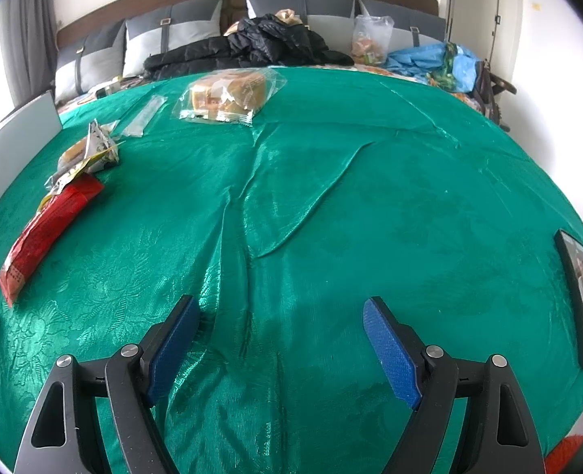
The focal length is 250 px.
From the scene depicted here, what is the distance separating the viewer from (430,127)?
0.285 m

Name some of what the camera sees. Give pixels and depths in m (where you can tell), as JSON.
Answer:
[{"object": "black jacket", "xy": [249, 50], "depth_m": 0.790}, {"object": "red packet", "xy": [48, 225]}, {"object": "dark phone", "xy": [581, 302]}]

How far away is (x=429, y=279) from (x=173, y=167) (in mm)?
218

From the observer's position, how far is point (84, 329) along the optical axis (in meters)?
0.100

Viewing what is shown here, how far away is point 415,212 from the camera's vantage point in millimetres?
169

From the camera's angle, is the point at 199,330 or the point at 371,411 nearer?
the point at 371,411

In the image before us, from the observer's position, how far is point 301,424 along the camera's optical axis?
0.084 meters

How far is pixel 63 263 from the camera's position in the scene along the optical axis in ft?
0.414

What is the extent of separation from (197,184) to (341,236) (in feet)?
0.381

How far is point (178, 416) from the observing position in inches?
3.18

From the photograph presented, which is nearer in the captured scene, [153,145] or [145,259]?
[145,259]

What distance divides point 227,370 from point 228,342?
0.045 ft

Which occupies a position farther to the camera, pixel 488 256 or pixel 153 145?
pixel 153 145

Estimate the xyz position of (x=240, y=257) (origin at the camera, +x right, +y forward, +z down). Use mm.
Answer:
(-29, 139, 12)

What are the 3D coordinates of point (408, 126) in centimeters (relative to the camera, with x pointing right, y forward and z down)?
(15.3, 27.7, -14.2)

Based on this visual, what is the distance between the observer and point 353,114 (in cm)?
28.7

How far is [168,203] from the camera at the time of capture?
0.169 metres

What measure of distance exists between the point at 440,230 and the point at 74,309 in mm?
251
